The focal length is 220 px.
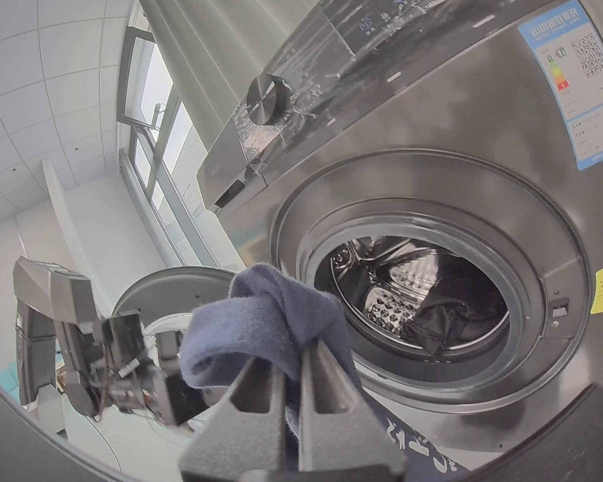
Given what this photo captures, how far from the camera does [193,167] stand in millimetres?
1926

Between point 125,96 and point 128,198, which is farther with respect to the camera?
point 128,198

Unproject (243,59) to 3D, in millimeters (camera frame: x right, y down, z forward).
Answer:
(-247, -789, 743)

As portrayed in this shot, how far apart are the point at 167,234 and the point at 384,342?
10.822 feet

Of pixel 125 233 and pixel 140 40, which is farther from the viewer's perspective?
pixel 125 233

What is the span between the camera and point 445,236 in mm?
186

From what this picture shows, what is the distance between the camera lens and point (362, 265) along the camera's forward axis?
644 millimetres

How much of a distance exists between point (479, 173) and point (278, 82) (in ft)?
0.69

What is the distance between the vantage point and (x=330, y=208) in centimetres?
26.5

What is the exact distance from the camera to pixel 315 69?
16.9 cm

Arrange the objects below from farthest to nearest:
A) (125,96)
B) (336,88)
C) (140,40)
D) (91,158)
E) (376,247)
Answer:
1. (91,158)
2. (125,96)
3. (140,40)
4. (376,247)
5. (336,88)

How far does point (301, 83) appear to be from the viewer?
18.4 cm

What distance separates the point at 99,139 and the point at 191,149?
68.14 inches

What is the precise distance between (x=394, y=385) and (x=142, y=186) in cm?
370.1

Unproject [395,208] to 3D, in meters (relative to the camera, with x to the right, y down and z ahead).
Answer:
(0.096, -0.031, 0.213)

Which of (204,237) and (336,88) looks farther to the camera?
(204,237)

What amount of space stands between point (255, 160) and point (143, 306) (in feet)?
1.14

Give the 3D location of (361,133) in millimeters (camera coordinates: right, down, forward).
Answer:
(57, -97, 184)

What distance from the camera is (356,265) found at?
25.61 inches

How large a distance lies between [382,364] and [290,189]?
353 millimetres

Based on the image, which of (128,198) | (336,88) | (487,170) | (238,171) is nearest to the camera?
(487,170)

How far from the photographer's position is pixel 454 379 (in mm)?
275

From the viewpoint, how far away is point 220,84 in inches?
34.60
